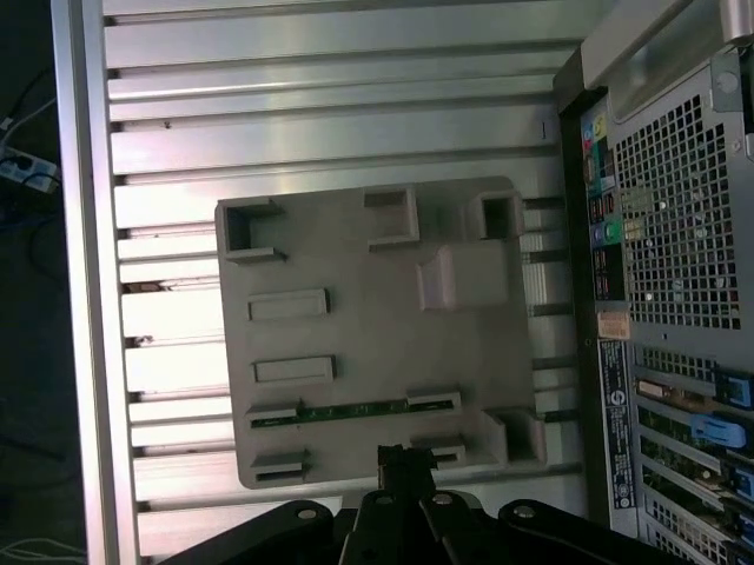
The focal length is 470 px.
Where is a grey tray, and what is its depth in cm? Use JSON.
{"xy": [354, 247], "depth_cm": 33.4}
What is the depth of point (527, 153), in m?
0.347
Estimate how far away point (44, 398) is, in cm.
115.1
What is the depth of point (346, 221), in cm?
33.4
